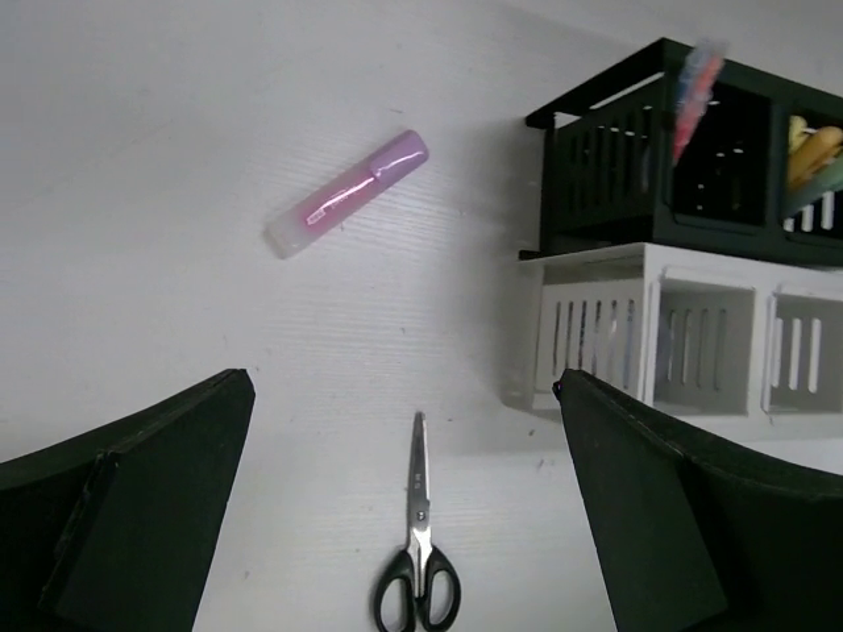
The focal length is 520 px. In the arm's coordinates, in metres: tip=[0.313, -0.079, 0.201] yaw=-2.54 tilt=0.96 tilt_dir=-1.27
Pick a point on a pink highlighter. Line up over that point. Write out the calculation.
Pink highlighter: pixel (332, 204)
Going straight down, the gripper lands at: (302, 353)
Gap right in the picture: about 0.017 m
Gap up in the picture: about 0.092 m
Picture right, in the arm's axes = (cos(yaw), sin(yaw)) = (cos(-2.54), sin(-2.54)) = (-0.824, -0.566)
Picture up, in the arm's axes = (-sin(yaw), cos(yaw)) = (0.566, -0.824)
Move = gap right * picture right + gap up * picture up = 0.017 * (-0.824, -0.566) + 0.092 * (0.566, -0.824) = (0.038, -0.085) m
New position = tip + move = (0.313, -0.079) + (0.038, -0.085) = (0.351, -0.164) m
Length of the move = sqrt(0.038^2 + (-0.085)^2) = 0.093 m
Already lined up (within 0.02 m)? 0.093 >= 0.02, so no
